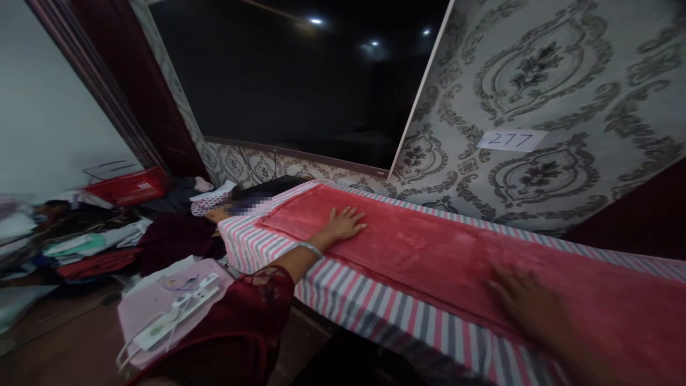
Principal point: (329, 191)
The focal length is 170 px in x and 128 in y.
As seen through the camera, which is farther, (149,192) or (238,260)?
(149,192)

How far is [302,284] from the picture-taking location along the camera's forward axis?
1.451 ft

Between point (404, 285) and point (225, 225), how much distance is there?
0.540m

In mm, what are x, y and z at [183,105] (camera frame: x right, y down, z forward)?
(-1019, -792, 1196)

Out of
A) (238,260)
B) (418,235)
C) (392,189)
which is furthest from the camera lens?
(392,189)

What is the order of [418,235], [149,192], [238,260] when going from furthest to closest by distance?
1. [149,192]
2. [238,260]
3. [418,235]

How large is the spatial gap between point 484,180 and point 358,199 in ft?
1.456

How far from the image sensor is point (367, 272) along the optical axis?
1.318 feet

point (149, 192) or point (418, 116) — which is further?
point (149, 192)

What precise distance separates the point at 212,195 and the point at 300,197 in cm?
98.5

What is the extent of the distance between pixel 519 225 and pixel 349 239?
65.8 centimetres

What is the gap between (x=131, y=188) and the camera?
1.181 metres

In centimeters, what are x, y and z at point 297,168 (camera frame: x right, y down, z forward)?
(-19.2, -19.0, 100.2)

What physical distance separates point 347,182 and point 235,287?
0.705 metres

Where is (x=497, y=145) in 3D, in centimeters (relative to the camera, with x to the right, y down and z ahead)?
(51.3, -19.2, 53.0)

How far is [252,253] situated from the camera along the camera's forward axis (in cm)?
49.4

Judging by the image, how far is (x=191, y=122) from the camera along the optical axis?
4.094 ft

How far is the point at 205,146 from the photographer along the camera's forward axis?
4.622ft

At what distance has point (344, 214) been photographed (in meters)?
0.535

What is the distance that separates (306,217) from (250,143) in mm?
812

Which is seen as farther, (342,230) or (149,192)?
(149,192)

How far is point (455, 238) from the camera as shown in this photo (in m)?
0.502

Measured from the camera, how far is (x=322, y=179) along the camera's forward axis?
0.931m
